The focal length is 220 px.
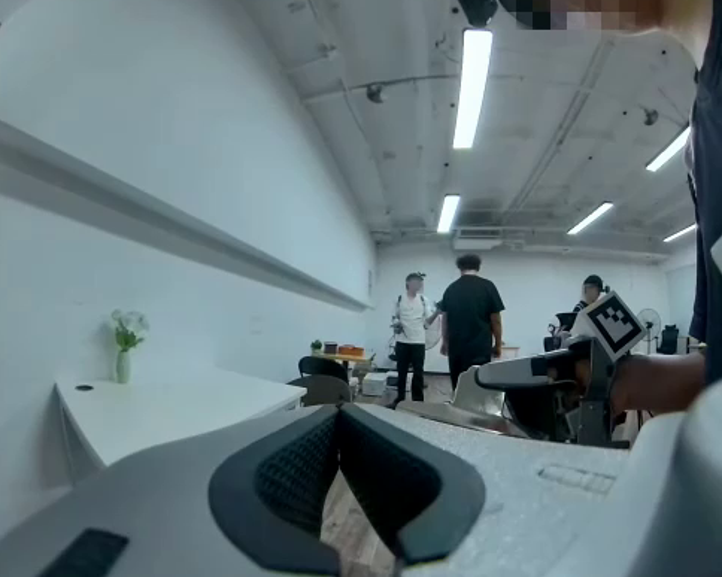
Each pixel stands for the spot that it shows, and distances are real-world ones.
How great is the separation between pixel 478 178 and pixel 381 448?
4248 millimetres

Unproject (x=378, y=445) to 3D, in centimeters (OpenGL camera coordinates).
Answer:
(0.8, -6.1, -7.8)

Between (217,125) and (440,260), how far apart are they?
5.087 meters

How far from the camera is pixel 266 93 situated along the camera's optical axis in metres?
1.232

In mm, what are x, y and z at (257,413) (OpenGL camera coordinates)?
(-332, -413, -634)

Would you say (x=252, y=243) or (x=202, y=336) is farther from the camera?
(x=252, y=243)

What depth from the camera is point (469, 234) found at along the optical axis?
4.645m

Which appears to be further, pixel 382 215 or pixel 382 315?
pixel 382 315

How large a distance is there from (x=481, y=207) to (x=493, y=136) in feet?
6.206

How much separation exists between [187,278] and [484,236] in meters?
5.165

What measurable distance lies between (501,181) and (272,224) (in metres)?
3.831

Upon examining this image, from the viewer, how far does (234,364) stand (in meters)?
1.264

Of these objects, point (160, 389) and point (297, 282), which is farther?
point (297, 282)

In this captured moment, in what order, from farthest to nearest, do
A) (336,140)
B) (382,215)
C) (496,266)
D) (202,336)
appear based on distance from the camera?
(496,266), (382,215), (336,140), (202,336)

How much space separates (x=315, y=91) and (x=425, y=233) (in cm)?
378.2

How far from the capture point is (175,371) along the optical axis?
85.1 centimetres

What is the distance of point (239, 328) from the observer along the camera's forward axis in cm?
132.3

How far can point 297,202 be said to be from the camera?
1766 millimetres

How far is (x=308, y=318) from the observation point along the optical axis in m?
2.283

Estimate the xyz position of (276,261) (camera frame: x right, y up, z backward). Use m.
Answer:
(-0.607, 0.196, -1.551)

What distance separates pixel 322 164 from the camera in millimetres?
2303

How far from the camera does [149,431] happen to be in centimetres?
35.9

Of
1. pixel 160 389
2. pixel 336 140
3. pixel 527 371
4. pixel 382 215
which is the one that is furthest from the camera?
pixel 382 215
